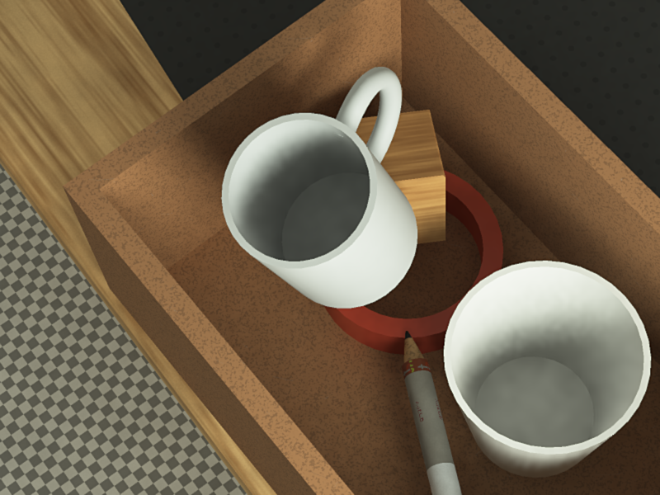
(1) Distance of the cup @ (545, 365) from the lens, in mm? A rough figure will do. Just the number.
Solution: 788
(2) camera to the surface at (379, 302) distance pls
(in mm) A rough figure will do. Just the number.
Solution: 810
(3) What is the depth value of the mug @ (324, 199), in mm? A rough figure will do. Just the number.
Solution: 743
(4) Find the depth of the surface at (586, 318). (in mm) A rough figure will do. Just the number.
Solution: 744
